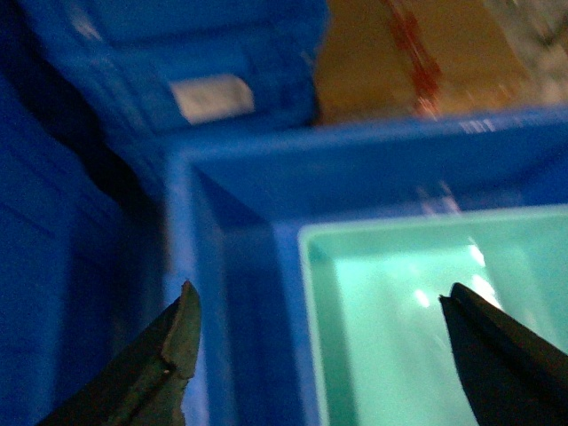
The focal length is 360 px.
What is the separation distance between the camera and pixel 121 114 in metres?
0.44

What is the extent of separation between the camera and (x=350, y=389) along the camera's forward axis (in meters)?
0.37

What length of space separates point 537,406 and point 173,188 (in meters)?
0.28

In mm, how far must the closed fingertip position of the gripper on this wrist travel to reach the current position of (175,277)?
198

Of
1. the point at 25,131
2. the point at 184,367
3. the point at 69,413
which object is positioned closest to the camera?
the point at 69,413

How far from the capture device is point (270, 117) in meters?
0.50

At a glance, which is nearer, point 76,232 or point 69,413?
point 69,413

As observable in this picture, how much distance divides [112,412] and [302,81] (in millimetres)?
474

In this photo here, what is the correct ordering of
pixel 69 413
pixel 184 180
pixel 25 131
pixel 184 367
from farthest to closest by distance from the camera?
pixel 25 131
pixel 184 180
pixel 184 367
pixel 69 413

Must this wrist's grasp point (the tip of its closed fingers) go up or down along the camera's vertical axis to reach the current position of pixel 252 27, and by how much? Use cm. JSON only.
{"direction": "up", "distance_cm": 23.6}

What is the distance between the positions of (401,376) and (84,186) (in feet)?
1.55

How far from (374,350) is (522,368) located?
33.9cm

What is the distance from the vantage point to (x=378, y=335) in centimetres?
39.8

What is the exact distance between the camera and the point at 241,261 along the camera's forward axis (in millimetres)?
424

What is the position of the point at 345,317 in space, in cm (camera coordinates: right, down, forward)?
(5.8, 10.6, 40.1)

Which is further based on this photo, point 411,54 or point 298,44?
point 411,54

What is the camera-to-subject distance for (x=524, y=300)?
0.42 meters

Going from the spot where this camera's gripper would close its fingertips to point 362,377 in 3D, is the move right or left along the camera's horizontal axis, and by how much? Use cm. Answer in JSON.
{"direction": "right", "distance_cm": 6.4}

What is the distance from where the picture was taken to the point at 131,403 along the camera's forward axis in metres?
0.07

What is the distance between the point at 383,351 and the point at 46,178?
443 mm

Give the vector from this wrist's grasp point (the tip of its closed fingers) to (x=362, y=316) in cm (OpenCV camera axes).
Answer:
(6.9, 8.3, 30.4)

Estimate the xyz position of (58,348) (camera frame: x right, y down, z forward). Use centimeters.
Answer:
(-24.3, 13.0, 37.0)

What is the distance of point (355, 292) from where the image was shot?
1.356 feet

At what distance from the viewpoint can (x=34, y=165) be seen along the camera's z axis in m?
0.41

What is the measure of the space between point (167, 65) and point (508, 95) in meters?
0.57

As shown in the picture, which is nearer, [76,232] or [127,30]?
[127,30]

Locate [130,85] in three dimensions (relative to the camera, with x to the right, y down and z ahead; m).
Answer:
(-0.183, -0.154, 0.403)
